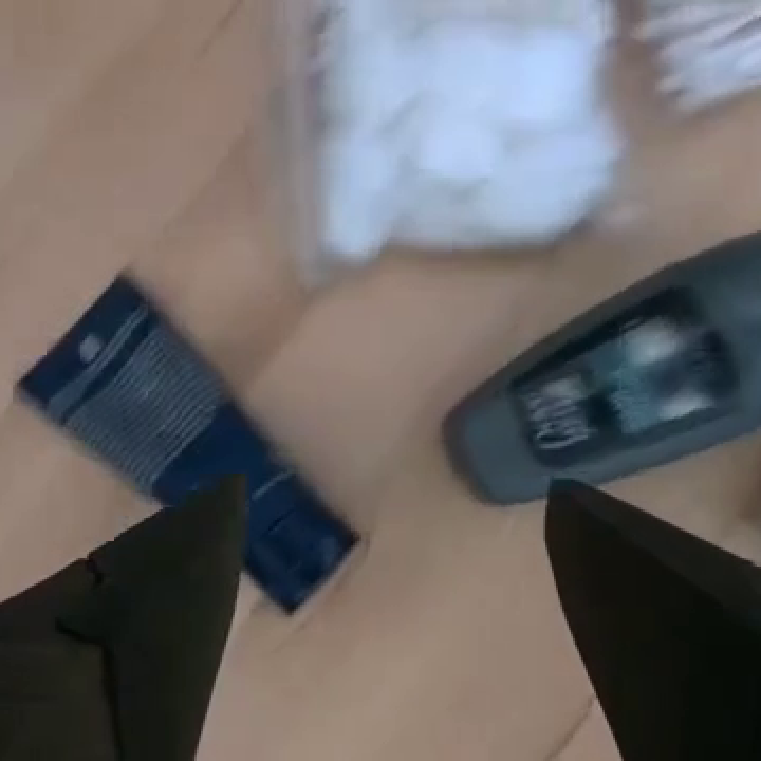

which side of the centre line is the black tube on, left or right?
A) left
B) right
A
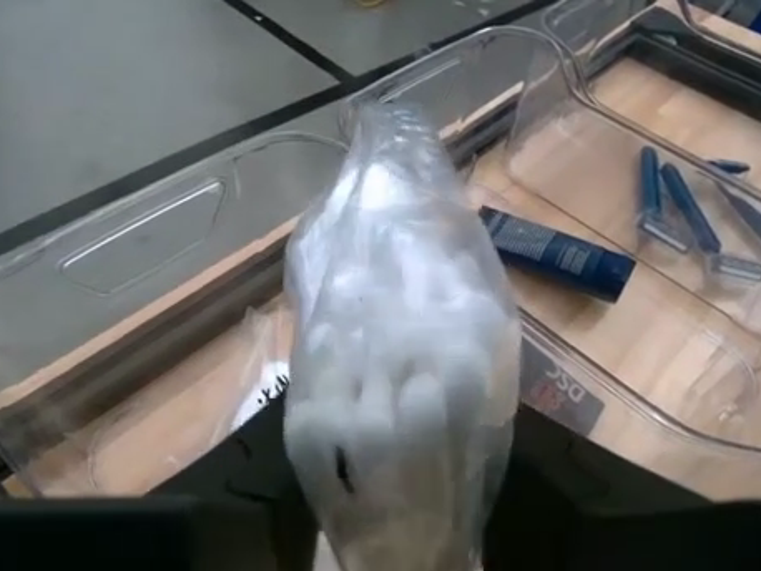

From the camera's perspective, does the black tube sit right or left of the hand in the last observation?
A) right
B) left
A
